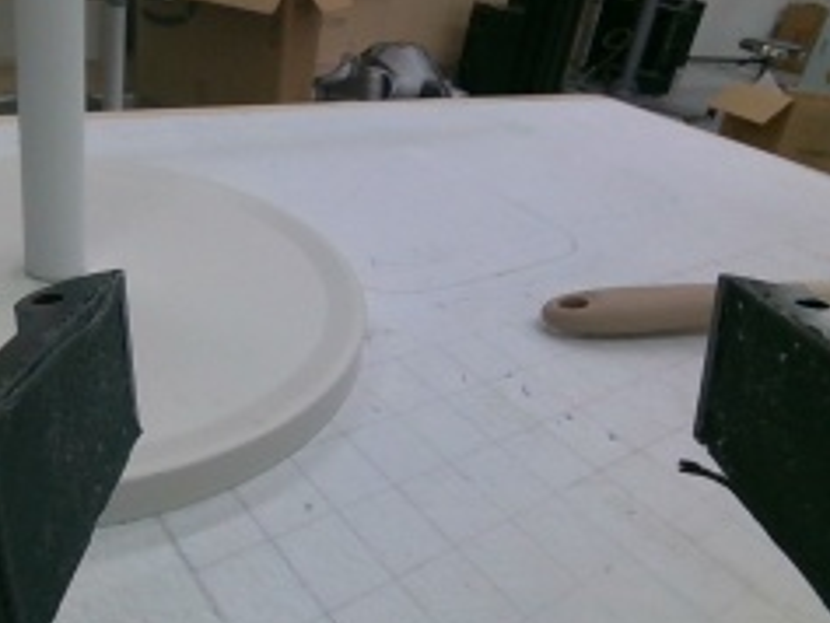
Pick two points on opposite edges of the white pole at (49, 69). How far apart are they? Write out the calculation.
True size ≈ 1.7 cm
Opposite edges: (17, 70), (80, 69)
Apparent size = √((80 − 17)² + (70 − 69)²) = 63 px
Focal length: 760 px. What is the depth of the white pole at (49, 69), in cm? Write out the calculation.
Distance from the camera = focal length × true size ÷ apparent size = 760 × 1.7 ÷ 63 = 20.5 cm
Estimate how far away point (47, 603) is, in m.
0.075
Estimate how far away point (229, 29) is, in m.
2.288
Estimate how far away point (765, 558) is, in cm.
20.0
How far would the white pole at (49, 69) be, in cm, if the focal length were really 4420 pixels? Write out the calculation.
Distance from the camera = focal length × true size ÷ apparent size = 4420 × 1.7 ÷ 63 = 119.3 cm
